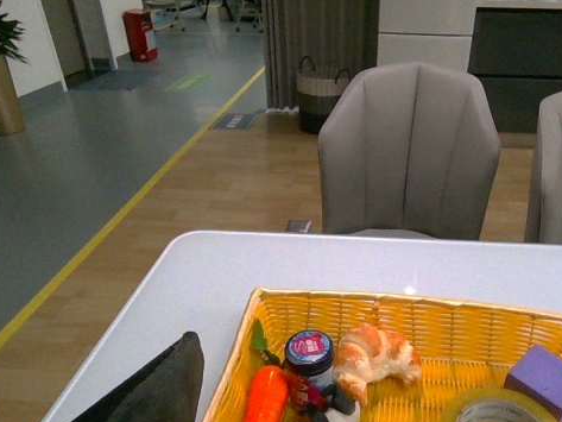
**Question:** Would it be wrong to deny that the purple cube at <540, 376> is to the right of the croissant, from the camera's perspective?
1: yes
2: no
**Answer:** 1

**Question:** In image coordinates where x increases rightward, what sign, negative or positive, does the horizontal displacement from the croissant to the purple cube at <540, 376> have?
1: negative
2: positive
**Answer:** 2

